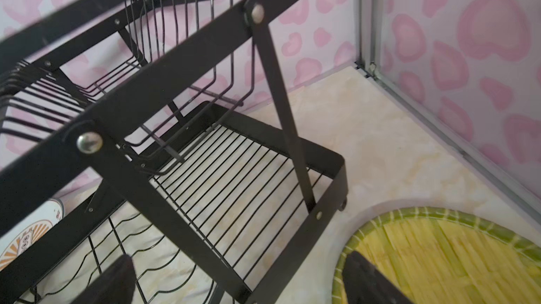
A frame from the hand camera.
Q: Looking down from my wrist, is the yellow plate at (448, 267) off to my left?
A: No
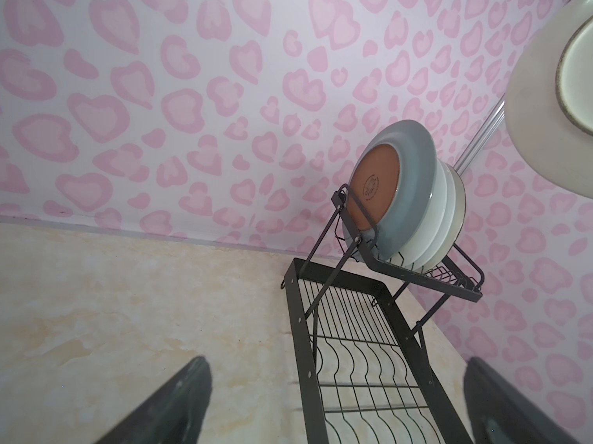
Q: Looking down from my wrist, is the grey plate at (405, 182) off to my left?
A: No
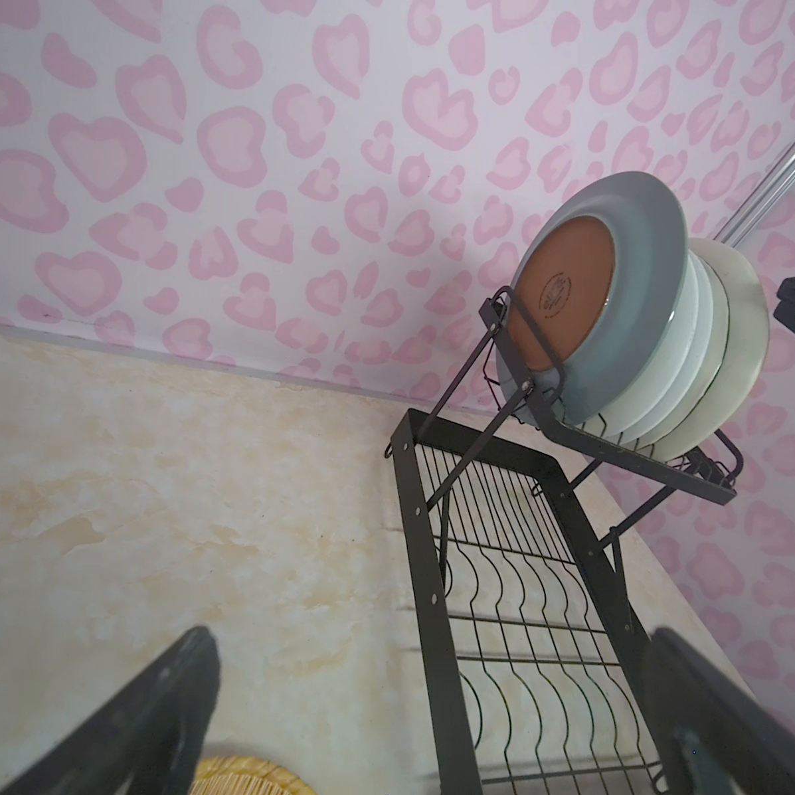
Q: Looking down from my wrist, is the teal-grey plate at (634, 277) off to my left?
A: No
